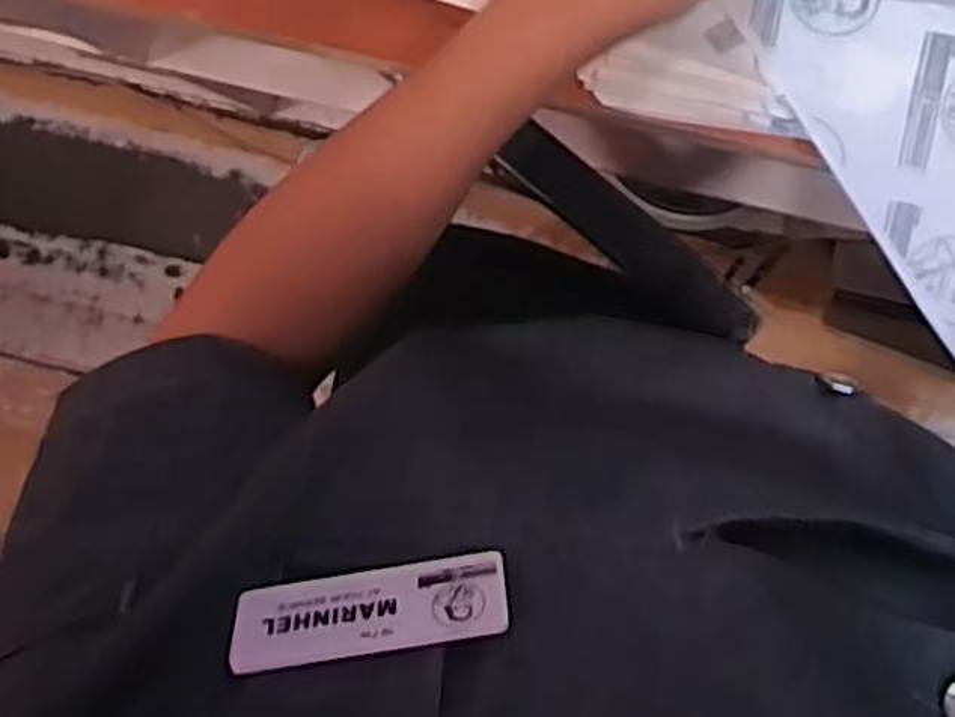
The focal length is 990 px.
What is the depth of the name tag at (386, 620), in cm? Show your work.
Edge pixels: (231, 635), (507, 590)
Real size ~ 7.7 cm
Apparent size = sqrt((507 - 231)**2 + (635 - 590)**2) = 280 px
Distance = focal length * real size / apparent size = 990 * 7.7 / 280 = 27.2 cm
